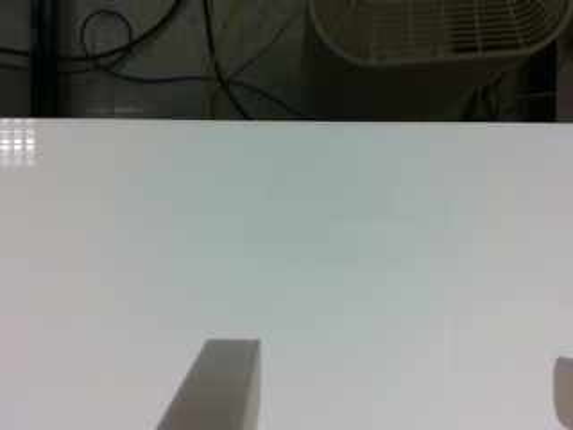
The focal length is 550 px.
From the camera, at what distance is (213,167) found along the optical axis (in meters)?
0.65

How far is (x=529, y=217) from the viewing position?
2.114 ft

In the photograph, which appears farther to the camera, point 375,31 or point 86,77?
point 86,77

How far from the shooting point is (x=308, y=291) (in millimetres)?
651

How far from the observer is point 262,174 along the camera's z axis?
649 mm

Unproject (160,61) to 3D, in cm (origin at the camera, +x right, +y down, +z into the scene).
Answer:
(-34.7, -41.5, 150.5)

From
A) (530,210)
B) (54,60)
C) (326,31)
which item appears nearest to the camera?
(530,210)

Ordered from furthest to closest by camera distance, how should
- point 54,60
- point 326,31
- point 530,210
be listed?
point 54,60
point 326,31
point 530,210

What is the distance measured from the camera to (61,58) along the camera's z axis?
1477 mm

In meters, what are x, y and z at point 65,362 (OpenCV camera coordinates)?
(-0.262, 0.175, 0.653)

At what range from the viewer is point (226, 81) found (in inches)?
59.13

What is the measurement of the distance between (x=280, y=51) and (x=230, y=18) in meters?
0.16

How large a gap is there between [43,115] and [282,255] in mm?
1092

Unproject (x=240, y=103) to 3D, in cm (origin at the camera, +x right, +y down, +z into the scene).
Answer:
(-12.8, -30.4, 150.5)

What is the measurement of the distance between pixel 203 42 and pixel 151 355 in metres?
1.05

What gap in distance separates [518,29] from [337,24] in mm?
330

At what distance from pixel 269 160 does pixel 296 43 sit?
37.14 inches

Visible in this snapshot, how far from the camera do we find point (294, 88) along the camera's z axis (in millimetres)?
1506

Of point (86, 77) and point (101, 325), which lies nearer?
point (101, 325)

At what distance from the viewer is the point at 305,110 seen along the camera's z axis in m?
1.51

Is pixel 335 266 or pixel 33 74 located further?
pixel 33 74

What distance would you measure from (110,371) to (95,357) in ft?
0.08

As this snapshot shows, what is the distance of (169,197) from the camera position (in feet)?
2.14
